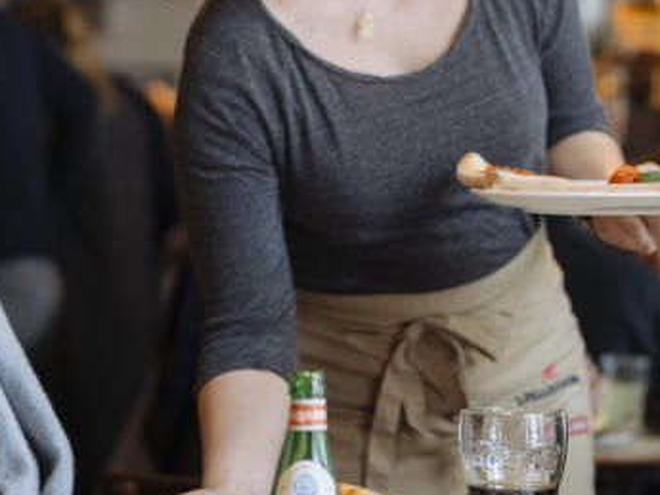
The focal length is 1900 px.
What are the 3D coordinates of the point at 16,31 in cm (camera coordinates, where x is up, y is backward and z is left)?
(59, -517, 85)

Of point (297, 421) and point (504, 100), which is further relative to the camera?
point (504, 100)

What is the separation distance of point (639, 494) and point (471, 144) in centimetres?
227

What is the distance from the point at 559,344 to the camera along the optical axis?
8.12ft

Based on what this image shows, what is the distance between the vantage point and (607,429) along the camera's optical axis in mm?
3985

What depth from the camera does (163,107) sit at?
807 centimetres

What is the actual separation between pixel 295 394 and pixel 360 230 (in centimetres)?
71

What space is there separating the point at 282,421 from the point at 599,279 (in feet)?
7.33

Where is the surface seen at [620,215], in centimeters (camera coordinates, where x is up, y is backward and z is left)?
(4, -212, -33)

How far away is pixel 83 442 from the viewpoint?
5.87m

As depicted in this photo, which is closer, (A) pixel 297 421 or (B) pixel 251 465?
(A) pixel 297 421

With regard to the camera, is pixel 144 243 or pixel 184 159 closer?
pixel 184 159

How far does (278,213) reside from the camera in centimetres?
236

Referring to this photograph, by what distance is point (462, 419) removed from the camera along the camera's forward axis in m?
1.88

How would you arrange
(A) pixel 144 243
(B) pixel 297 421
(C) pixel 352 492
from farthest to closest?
(A) pixel 144 243
(C) pixel 352 492
(B) pixel 297 421

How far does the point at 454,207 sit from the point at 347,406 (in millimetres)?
293

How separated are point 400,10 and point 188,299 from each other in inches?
67.8

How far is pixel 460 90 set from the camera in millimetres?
2336

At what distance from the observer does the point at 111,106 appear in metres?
6.07

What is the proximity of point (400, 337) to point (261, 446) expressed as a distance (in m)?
0.25

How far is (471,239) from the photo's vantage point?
2.37 meters

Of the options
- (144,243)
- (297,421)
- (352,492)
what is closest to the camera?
(297,421)

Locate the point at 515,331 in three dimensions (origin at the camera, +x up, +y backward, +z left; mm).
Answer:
(-106, -2396, -234)
